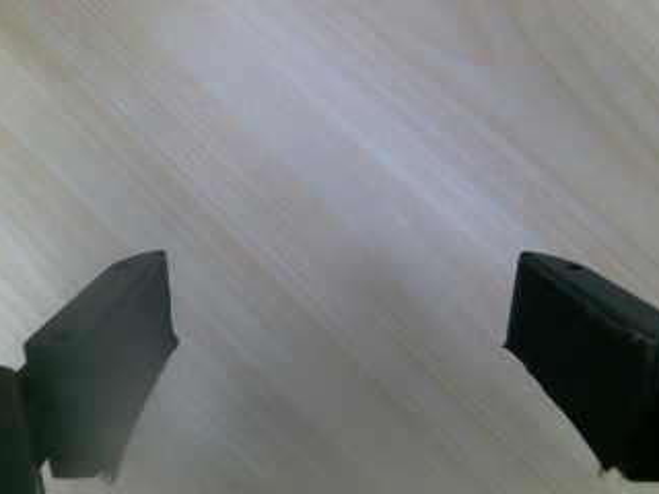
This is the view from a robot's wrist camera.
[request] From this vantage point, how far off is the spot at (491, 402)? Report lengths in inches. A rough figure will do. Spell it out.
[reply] Six inches.
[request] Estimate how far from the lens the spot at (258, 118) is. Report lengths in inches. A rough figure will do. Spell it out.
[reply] Six inches.
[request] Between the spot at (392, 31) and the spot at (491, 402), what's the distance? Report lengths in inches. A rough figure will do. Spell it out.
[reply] Five inches.
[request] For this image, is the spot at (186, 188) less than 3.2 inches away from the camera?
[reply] No.
